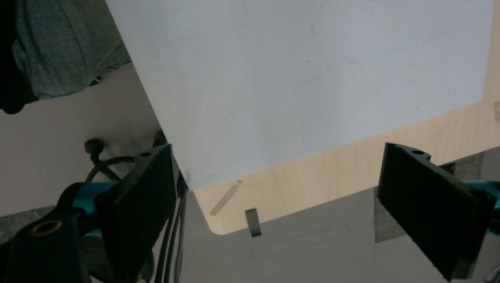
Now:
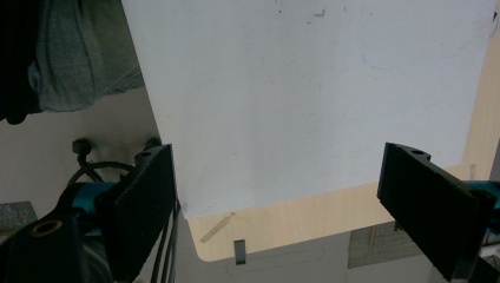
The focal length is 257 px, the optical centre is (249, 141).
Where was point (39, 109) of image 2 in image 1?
[33, 95]
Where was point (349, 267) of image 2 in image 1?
[377, 241]
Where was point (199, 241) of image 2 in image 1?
[209, 213]
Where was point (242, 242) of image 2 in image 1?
[253, 211]
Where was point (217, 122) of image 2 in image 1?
[207, 81]
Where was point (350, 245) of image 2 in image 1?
[375, 219]
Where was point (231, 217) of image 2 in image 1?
[238, 185]
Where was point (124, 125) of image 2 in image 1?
[131, 120]
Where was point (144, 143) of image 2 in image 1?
[153, 136]
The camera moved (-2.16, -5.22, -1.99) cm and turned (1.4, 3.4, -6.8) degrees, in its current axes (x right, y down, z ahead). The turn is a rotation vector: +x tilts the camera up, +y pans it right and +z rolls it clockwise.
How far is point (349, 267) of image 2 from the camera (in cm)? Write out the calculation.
Same point in image 1: (377, 241)
Lens distortion: small
Without the rotation = (377, 241) rotated by (-1.4, -3.4, 6.8) degrees = (347, 259)
Parallax in y = 259 − 267 = -8 px, too small to triangulate
Estimated depth ≈ 145.8 cm
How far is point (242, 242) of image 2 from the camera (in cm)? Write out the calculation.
Same point in image 1: (253, 211)
Lens distortion: small
Without the rotation = (253, 211) rotated by (-1.4, -3.4, 6.8) degrees = (229, 217)
Parallax in y = 217 − 242 = -25 px
Pixels from centre = 217 − 141 = 76 px
Depth = (focal length × move down − pixels from centre × move ahead) ÷ parallax = (257 × (-5.22) − 76 × (-1.99)) ÷ (-25) = (-1341.54 − (-151.24)) ÷ (-25) = -1190.3 ÷ (-25) = 47.6 cm
